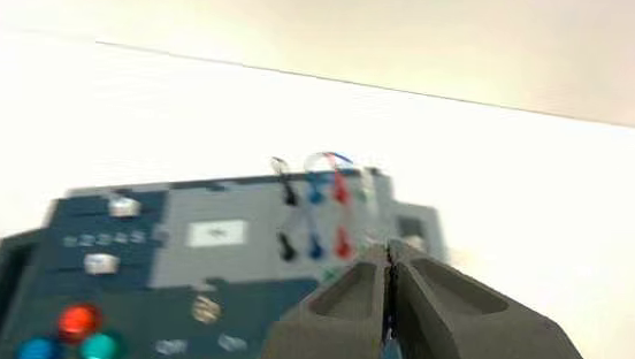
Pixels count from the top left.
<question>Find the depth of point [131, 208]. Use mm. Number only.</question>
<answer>453</answer>
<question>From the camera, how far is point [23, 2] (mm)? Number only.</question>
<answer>764</answer>
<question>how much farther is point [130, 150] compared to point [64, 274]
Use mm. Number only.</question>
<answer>190</answer>
